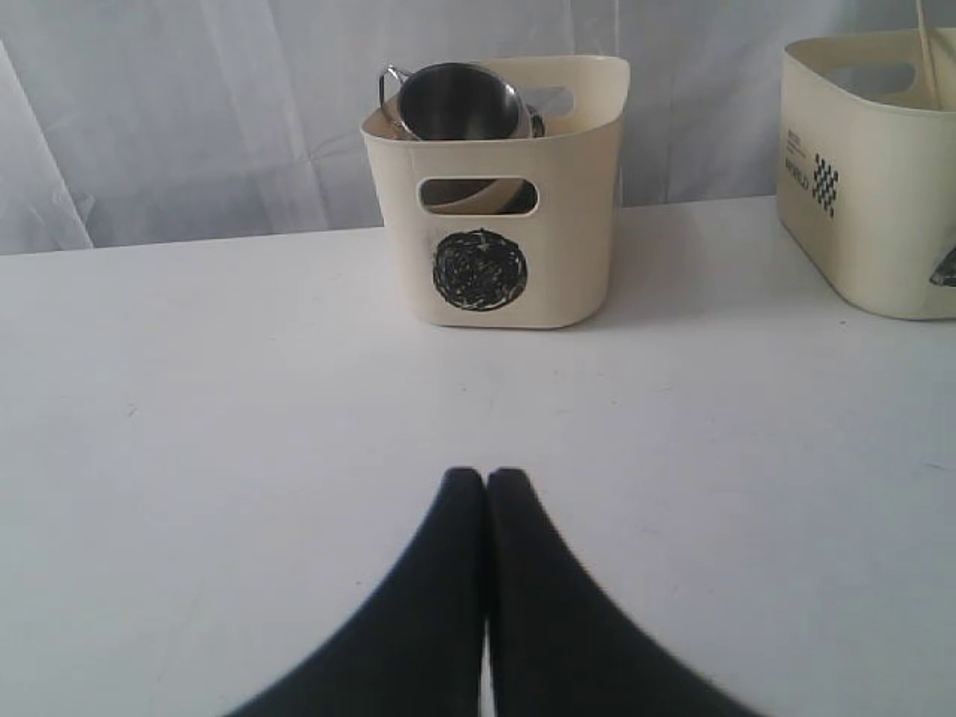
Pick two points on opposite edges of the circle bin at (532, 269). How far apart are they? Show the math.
True size ≈ 15.8 cm
Opposite edges: (376, 187), (614, 193)
Size in the image = √((614 − 376)² + (193 − 187)²) = 238 px
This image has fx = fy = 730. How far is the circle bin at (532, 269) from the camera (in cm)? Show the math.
Distance = focal length × true size ÷ size in the image = 730 × 15.8 ÷ 238 = 48.5 cm
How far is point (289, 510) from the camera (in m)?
0.389
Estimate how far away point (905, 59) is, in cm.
60.1
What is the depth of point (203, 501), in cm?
40.2
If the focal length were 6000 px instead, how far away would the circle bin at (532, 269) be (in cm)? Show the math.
Distance = focal length × true size ÷ size in the image = 6000 × 15.8 ÷ 238 = 398.3 cm
